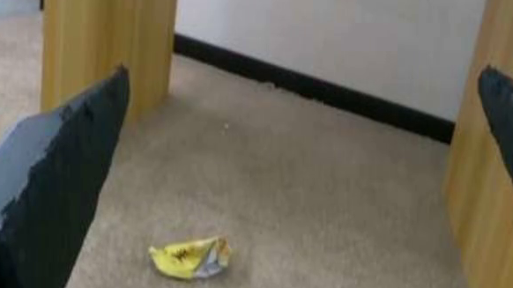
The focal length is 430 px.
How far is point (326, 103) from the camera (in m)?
1.297
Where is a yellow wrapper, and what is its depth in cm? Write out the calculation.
Position in the image: (198, 259)
Edges: (155, 265), (229, 254)
Apparent size = √((229 − 155)² + (265 − 254)²) = 75 px
Actual size ≈ 10.3 cm
Depth = focal length × actual size ÷ apparent size = 430 × 10.3 ÷ 75 = 59.1 cm
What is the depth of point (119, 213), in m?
0.687
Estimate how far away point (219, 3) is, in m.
1.334
